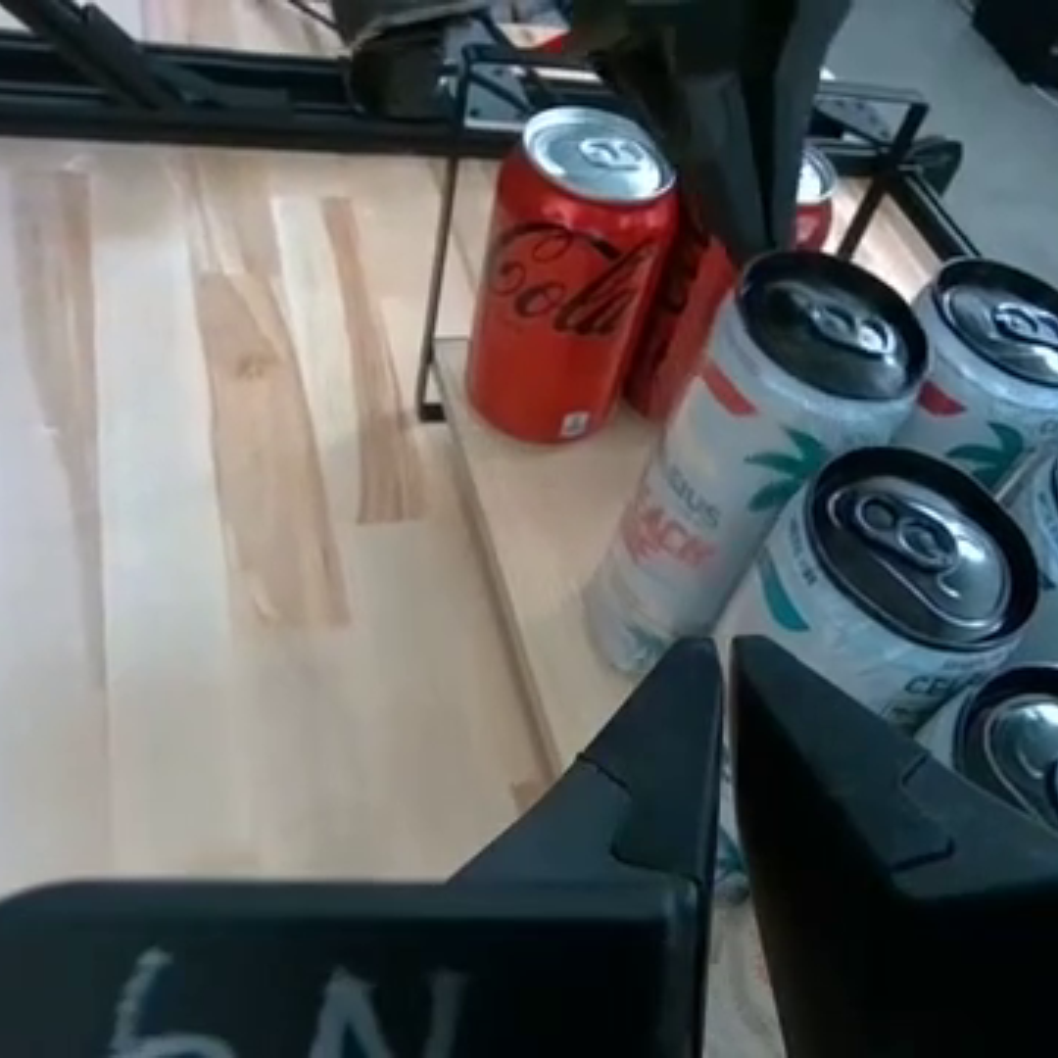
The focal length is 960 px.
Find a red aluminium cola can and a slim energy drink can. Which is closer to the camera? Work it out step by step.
Red aluminium cola can: pixel (586, 207), depth ≈ 31.1 cm
Slim energy drink can: pixel (1018, 351), depth ≈ 26.6 cm
Depths: 26.6 < 31.1
Closer: slim energy drink can
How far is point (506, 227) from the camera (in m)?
0.328
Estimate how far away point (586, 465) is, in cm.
40.2
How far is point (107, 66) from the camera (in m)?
0.493
